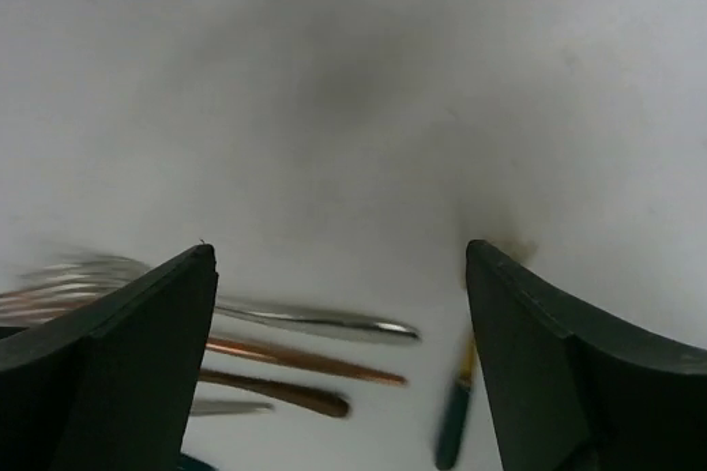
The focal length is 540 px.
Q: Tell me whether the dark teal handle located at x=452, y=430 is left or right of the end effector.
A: right
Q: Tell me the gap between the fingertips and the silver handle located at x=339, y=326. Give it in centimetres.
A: roughly 13.9 cm
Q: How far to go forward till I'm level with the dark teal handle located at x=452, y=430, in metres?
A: roughly 0.008 m
